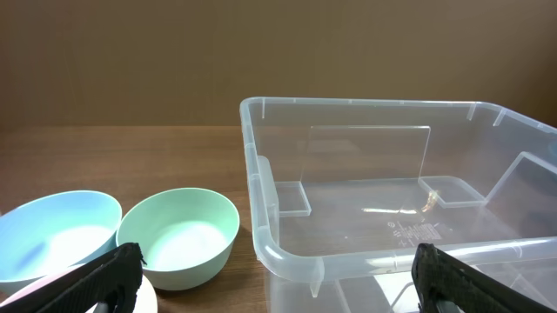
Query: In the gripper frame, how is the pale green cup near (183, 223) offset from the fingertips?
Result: 0.117 meters left; 0.151 meters down; 0.202 meters forward
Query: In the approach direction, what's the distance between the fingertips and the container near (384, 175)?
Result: ~0.313 meters
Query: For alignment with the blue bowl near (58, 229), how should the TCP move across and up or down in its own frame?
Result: 0.249 meters left; 0.141 meters down
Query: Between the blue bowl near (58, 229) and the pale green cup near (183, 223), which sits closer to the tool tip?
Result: the pale green cup
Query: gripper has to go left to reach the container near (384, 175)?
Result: no
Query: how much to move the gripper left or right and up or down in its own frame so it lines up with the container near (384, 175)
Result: 0.163 meters right; 0.146 meters down
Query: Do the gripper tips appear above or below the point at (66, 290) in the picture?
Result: above
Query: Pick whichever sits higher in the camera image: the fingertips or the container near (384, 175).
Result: the container near (384, 175)
